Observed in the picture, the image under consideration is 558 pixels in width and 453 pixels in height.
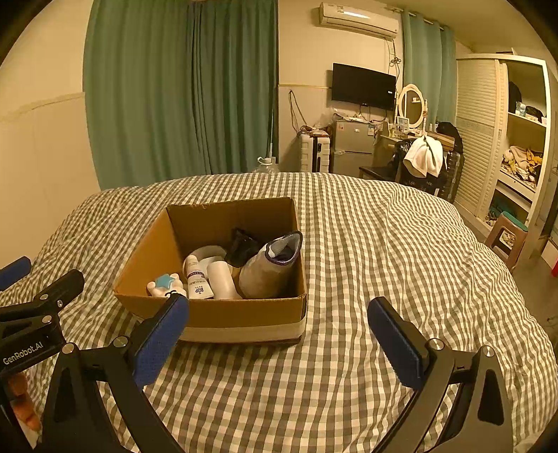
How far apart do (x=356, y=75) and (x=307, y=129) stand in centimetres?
85.1

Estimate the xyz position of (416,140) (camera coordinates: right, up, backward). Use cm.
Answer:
(91.1, 58.3, -116.5)

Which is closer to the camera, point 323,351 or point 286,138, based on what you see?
point 323,351

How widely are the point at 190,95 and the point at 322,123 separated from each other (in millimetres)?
1470

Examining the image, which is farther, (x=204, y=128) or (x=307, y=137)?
(x=204, y=128)

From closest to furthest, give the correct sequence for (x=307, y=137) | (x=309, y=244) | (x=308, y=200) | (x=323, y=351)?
(x=323, y=351) < (x=309, y=244) < (x=308, y=200) < (x=307, y=137)

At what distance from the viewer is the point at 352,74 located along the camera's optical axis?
1.77m

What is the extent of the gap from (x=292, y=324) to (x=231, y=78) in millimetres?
2487

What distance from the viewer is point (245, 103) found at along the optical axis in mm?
2074

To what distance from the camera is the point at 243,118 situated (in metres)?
2.16

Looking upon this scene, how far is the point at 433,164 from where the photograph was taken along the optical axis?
107.8cm

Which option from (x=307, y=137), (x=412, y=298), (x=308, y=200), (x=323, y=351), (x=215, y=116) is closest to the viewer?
(x=323, y=351)

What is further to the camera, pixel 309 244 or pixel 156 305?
pixel 309 244

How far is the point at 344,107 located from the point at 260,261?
7.600 ft

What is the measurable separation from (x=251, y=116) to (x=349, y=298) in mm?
2324

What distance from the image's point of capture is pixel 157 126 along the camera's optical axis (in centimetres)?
139.4

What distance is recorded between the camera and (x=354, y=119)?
1.83 m

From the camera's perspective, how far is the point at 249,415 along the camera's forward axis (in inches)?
6.75

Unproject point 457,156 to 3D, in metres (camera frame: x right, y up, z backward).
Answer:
(2.006, 0.814, -1.749)

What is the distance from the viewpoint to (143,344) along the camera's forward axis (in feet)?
0.20

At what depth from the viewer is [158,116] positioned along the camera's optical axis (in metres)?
1.38

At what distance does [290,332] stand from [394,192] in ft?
1.95

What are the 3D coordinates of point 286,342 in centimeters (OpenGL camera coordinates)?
(0.9, -14.6, -24.7)
